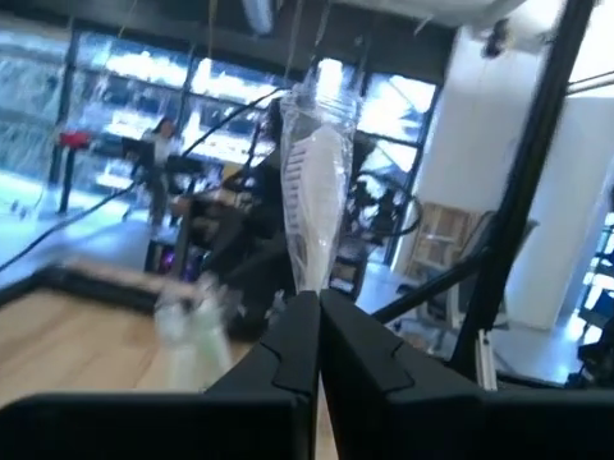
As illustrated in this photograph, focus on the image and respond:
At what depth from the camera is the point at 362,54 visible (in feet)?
14.249

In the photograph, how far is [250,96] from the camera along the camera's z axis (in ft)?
14.216

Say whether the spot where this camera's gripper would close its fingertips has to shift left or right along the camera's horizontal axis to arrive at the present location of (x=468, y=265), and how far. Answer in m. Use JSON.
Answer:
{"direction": "right", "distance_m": 0.251}

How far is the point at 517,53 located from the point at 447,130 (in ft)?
3.191

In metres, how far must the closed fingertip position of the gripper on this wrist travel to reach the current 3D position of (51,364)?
0.505

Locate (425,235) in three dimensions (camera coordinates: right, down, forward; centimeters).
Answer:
(115.7, 5.9, 414.9)

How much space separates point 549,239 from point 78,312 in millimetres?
4241

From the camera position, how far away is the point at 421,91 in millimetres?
4366

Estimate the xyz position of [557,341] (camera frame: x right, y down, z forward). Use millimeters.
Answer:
(2281, 1026, 3885)

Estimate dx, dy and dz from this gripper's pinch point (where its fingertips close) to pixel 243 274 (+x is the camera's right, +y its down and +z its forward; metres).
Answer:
(-0.053, 0.014, 0.211)

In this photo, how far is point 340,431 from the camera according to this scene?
8.1 cm

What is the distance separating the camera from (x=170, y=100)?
432.2 cm

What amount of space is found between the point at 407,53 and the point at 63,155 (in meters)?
3.727

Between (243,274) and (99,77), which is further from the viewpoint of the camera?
(99,77)

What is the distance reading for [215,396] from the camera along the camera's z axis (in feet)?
0.115

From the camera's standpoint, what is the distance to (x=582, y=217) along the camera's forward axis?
3.933m

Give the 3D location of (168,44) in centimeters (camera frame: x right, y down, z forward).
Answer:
(-145.5, -194.7, 425.3)

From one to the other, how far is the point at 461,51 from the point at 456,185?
1.321 metres

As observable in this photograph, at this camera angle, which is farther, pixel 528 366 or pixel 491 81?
pixel 491 81

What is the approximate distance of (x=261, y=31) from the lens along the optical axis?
167.20 inches

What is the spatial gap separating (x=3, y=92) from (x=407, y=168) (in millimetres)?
4441

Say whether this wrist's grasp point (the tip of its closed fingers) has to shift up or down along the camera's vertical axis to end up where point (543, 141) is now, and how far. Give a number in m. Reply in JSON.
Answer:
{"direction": "up", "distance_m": 0.151}

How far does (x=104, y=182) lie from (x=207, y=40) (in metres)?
1.828

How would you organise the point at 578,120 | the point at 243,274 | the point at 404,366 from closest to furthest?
the point at 404,366, the point at 243,274, the point at 578,120

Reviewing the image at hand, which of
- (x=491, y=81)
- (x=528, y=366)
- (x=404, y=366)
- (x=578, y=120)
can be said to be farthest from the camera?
(x=491, y=81)

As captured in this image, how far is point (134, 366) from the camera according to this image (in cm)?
52.3

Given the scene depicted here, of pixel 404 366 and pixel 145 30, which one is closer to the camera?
pixel 404 366
